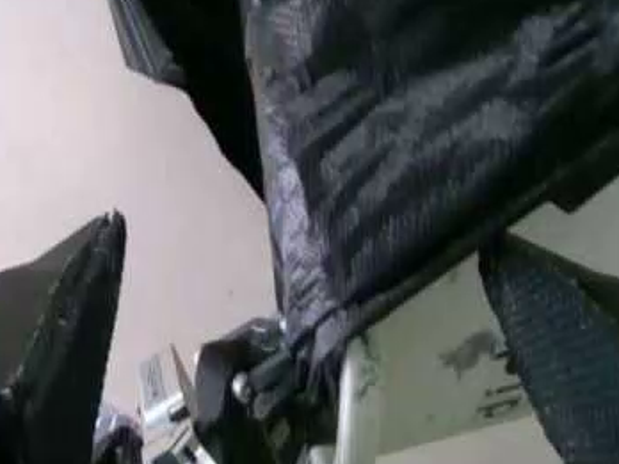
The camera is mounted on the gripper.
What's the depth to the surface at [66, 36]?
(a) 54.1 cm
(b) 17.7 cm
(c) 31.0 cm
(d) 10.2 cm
a

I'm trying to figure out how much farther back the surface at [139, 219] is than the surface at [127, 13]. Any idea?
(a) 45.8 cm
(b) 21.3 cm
b

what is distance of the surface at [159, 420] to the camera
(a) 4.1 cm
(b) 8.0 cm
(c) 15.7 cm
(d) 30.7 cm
d

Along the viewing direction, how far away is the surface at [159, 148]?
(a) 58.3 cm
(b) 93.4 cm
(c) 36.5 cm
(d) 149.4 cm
a

